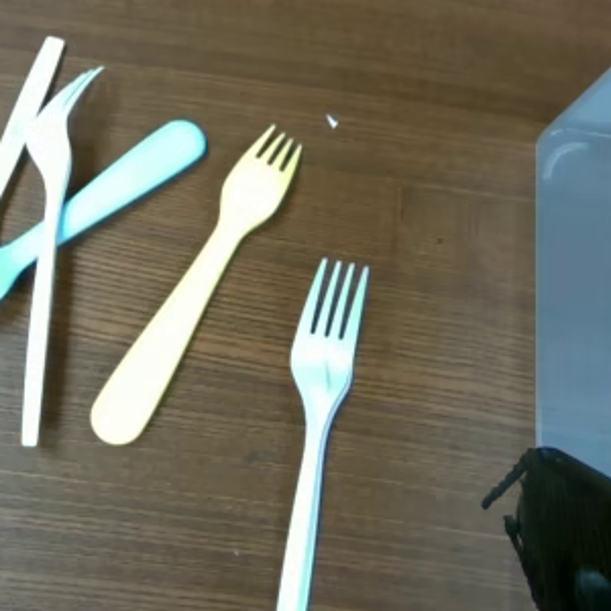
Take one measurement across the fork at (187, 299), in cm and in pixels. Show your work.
Real size ≈ 15.7 cm
Endpoints: (104, 438), (285, 138)
Size in the image = sqrt((285 - 104)^2 + (438 - 138)^2) = 350 px
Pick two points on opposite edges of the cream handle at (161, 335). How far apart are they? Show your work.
Real size ≈ 10.4 cm
Endpoints: (106, 441), (220, 223)
Size in the image = sqrt((220 - 106)^2 + (441 - 223)^2) = 246 px
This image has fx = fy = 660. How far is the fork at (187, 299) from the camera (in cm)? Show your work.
Depth = focal length * real size / size in the image = 660 * 15.7 / 350 = 29.6 cm
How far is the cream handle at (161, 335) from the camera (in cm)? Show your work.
Depth = focal length * real size / size in the image = 660 * 10.4 / 246 = 27.9 cm
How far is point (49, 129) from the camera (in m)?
0.294
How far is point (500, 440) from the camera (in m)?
0.277
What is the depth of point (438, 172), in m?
0.316
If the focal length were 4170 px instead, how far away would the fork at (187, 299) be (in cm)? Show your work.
Depth = focal length * real size / size in the image = 4170 * 15.7 / 350 = 187.1 cm
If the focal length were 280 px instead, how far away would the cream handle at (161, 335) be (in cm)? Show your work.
Depth = focal length * real size / size in the image = 280 * 10.4 / 246 = 11.8 cm
